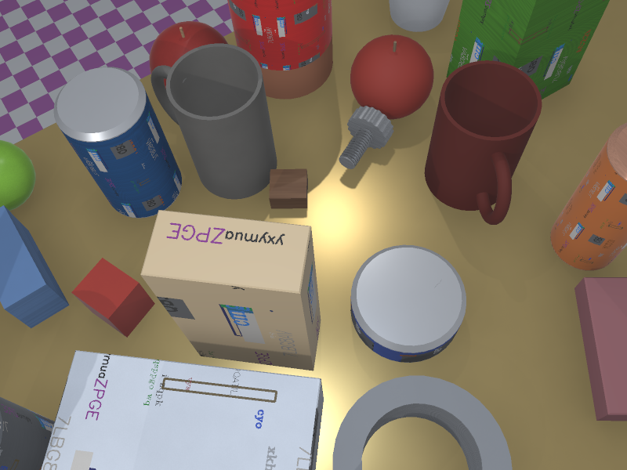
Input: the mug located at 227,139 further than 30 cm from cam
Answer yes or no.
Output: Yes
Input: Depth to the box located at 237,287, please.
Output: About 34.4 cm
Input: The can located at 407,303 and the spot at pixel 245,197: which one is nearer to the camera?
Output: The can located at 407,303
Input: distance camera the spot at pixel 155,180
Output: About 51.0 cm
